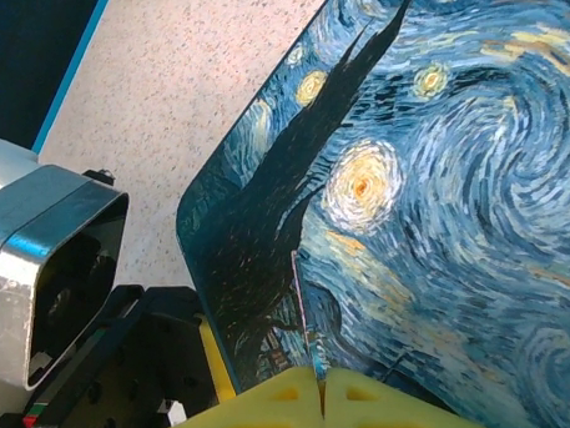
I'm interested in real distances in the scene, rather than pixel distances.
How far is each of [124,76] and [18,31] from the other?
0.238 m

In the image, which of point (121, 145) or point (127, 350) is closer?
point (127, 350)

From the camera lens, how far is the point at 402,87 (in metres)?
0.119

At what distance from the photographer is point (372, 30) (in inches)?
5.13

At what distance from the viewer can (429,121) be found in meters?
0.112

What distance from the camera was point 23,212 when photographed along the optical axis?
115 millimetres

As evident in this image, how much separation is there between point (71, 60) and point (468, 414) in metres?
0.668

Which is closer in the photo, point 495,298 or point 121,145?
point 495,298

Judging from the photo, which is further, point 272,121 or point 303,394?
point 272,121

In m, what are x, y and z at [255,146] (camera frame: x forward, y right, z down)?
(0.157, -0.009, -0.021)

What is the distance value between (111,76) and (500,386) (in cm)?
48.0

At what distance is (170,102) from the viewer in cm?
37.6

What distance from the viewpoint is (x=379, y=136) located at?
0.396 ft

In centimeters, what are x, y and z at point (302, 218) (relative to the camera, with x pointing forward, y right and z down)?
(13.3, 0.5, 0.1)

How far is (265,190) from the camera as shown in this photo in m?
0.148

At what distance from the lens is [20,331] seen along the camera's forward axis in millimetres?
117

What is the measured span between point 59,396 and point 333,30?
0.435ft

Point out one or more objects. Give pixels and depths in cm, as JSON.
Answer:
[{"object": "key", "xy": [304, 315], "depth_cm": 12.4}]
